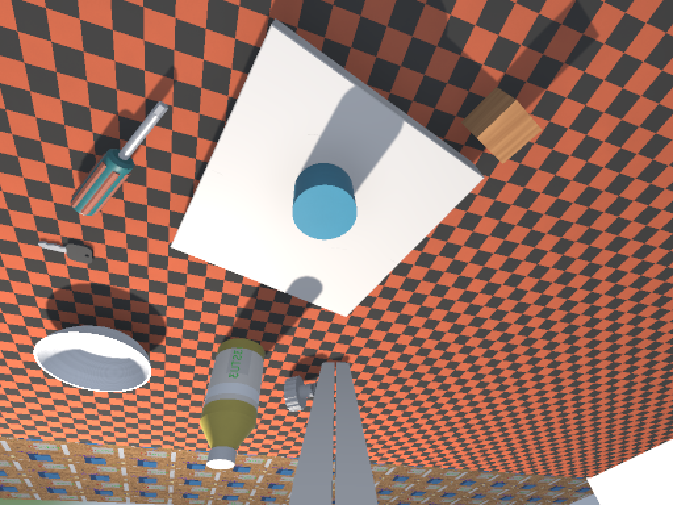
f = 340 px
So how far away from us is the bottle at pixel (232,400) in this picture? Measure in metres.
0.403 metres
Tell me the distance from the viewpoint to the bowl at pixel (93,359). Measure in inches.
18.6 inches
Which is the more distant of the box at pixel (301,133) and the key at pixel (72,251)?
the key
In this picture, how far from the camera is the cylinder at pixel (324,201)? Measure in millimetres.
261 millimetres
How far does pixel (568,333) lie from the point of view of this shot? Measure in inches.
19.7 inches
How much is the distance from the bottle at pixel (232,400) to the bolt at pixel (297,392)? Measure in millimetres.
127 millimetres
